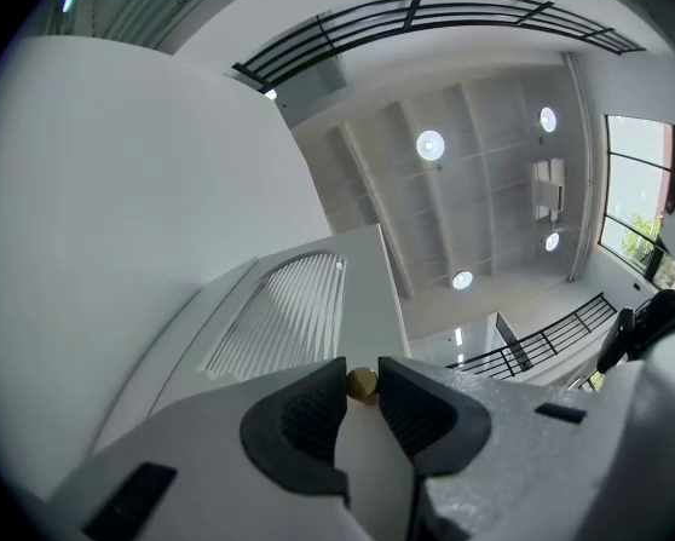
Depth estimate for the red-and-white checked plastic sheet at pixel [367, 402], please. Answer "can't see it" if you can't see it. can't see it
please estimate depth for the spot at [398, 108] Approx. 9.9 feet
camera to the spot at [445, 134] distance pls Approx. 9.9 feet
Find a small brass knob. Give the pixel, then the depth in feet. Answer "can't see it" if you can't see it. [362, 383], 0.3 feet
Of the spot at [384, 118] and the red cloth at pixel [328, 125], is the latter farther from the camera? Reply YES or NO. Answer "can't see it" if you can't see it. can't see it
